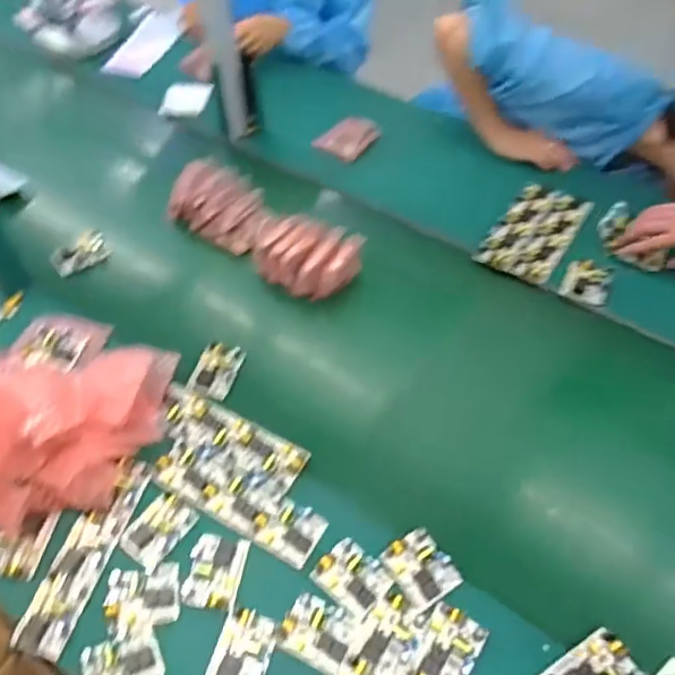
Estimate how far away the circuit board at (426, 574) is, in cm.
75.6
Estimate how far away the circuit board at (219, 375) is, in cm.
96.5
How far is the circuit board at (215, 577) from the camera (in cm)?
76.4
